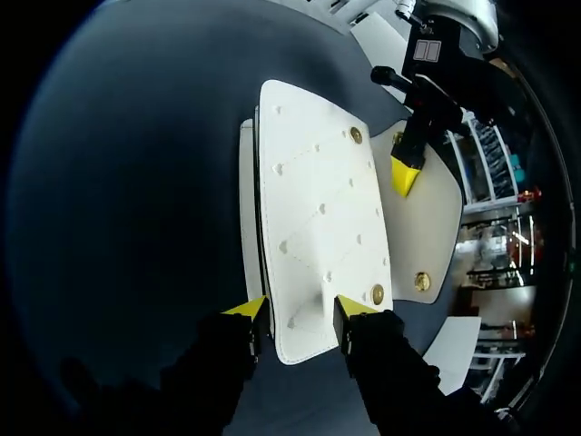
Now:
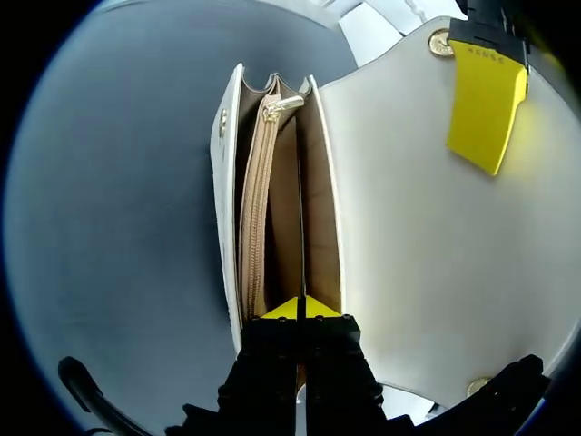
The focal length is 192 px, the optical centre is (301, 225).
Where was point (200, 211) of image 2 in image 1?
hidden
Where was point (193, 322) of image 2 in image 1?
hidden
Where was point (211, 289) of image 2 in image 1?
hidden
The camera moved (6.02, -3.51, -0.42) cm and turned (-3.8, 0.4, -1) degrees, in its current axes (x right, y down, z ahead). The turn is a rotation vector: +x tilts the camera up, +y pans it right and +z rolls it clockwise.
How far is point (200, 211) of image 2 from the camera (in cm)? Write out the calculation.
Same point in image 1: hidden, so can't triangulate
Estimated depth ~ 16.4 cm
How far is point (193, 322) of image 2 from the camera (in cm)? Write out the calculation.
Same point in image 1: hidden, so can't triangulate
Estimated depth ~ 14.9 cm
